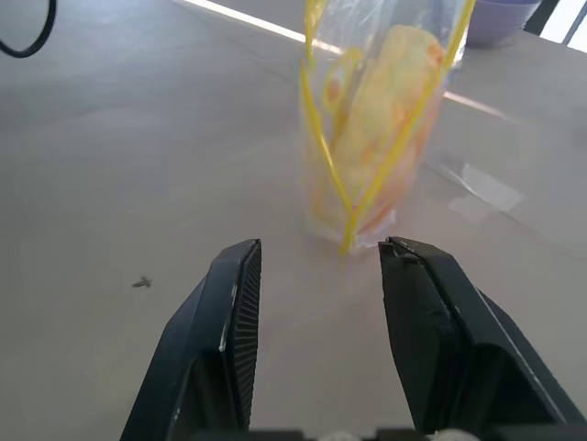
Operator: How far is pixel (471, 215) from me, looking through this camera? (Unit: mm) Number only.
Robot: 237
Operator: How far is pixel (146, 297) from where the picture was taken? (Unit: mm) Number only.
Robot: 174
Operator: Checking: how far is pixel (172, 321) from my camera right now? (Unit: mm) Number only.
Robot: 67
Operator: So is pixel (240, 409) further from the camera than 96 mm, would you say? Return a boolean.
Robot: false
Operator: How much distance separates the camera from pixel (382, 249)? (Unit: mm) Number only.
Robot: 100
Operator: Would you say pixel (388, 288) sits under 60 mm away from the camera? Return a boolean.
Robot: false
